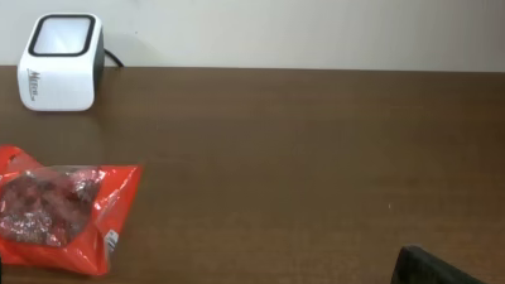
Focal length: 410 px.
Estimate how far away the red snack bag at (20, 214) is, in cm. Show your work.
Physical size: about 8.4 cm
Edge pixels: (14, 263), (28, 156)
Apparent size = sqrt((28 - 14)^2 + (263 - 156)^2) = 108 px
Distance = focal length * physical size / apparent size = 410 * 8.4 / 108 = 31.9 cm
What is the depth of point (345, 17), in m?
0.584
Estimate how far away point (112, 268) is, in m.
0.298
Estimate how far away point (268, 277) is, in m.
0.293
